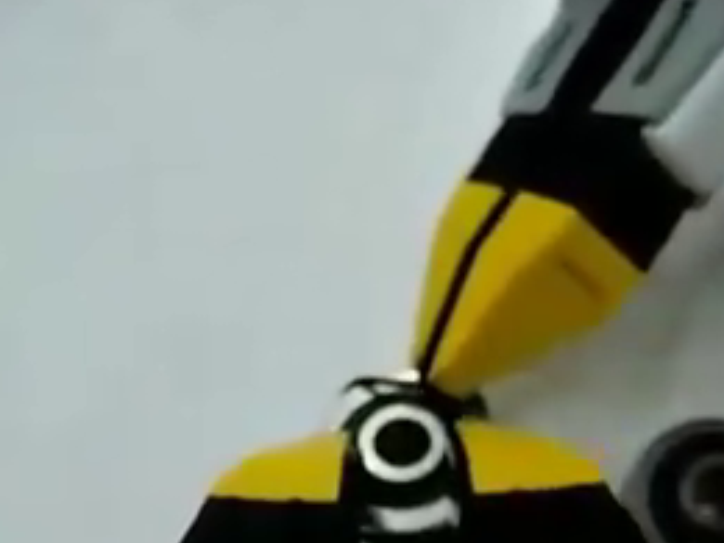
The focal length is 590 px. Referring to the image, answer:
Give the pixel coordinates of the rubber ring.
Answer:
[407,396]

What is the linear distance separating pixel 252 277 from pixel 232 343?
2.8 centimetres

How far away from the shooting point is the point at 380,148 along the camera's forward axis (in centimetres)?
23.9

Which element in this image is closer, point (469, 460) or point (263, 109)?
point (469, 460)

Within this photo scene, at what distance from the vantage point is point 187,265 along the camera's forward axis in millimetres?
207

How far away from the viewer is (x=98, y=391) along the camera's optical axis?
17.3 cm

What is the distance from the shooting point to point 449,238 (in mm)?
141

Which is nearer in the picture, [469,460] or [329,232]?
[469,460]

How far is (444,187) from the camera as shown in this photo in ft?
0.709

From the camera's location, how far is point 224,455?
0.154 metres

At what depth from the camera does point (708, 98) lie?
93mm

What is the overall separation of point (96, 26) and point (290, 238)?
1.064 feet

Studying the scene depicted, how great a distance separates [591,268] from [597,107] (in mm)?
35

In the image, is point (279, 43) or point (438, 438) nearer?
point (438, 438)

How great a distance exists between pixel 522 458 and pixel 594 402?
5.9 centimetres

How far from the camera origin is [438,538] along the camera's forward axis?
12.0cm

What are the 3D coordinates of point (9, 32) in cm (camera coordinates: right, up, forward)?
(-33.7, 20.7, 45.2)

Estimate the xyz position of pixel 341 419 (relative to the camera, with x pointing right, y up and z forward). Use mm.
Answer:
(-5, -35, 139)
